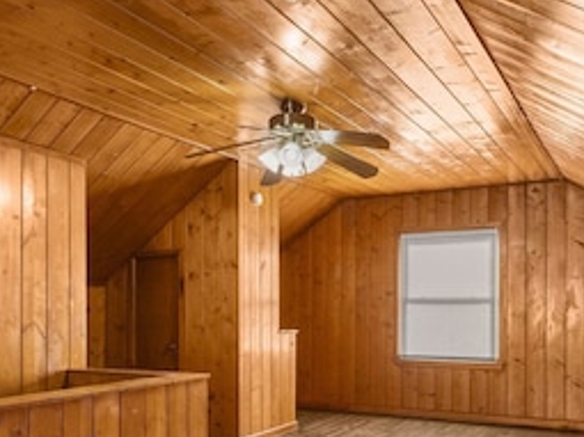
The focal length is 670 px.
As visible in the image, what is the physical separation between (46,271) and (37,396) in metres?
1.43

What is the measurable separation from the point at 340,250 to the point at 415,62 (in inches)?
180

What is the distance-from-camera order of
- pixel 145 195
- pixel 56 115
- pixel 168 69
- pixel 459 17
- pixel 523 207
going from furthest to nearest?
1. pixel 523 207
2. pixel 145 195
3. pixel 56 115
4. pixel 168 69
5. pixel 459 17

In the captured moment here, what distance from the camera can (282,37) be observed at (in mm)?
3023

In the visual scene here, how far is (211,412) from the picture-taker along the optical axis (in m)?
5.63

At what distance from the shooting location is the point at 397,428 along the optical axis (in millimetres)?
6395

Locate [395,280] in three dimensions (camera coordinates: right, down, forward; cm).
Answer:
(114, 71, 736)

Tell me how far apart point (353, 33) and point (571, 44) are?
2.95 feet

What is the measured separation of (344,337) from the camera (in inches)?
298

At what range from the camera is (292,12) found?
2.76m

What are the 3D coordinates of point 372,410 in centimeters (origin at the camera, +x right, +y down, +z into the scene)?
(90, 217, 727)

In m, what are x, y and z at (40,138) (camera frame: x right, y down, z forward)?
(-1.59, -0.48, 4.31)

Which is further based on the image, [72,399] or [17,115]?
[17,115]

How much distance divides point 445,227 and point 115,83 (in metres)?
4.40

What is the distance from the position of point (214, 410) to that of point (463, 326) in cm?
291

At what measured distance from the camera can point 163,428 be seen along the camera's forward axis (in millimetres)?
3817

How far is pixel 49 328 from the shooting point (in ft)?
14.4

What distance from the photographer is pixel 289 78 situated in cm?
359

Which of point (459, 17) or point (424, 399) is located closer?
point (459, 17)

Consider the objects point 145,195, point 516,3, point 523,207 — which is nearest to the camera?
point 516,3

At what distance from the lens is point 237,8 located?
2.72m

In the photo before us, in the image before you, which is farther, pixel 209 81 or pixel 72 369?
pixel 72 369

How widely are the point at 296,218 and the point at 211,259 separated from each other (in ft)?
5.95
